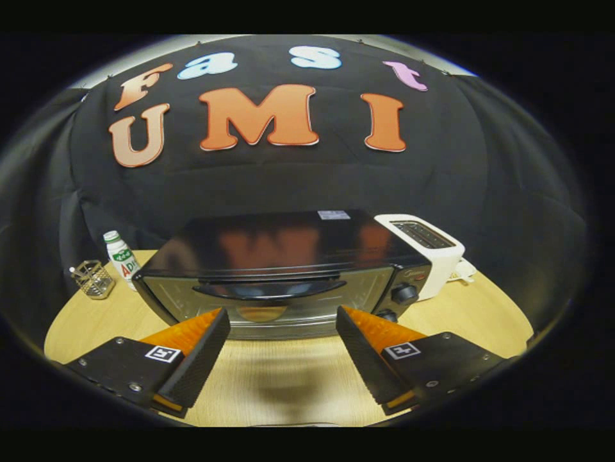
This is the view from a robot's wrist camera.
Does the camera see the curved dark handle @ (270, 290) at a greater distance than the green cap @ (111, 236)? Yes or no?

No

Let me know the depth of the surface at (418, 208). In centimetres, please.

Roughly 77.3cm from the viewpoint.

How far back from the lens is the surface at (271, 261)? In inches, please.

Looks like 8.7in.

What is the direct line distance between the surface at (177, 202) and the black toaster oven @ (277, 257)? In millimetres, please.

Close to 638mm.

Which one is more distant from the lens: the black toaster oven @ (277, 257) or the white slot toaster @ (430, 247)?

I'd go with the white slot toaster.

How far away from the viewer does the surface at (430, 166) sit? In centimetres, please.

Its depth is about 69.7cm.

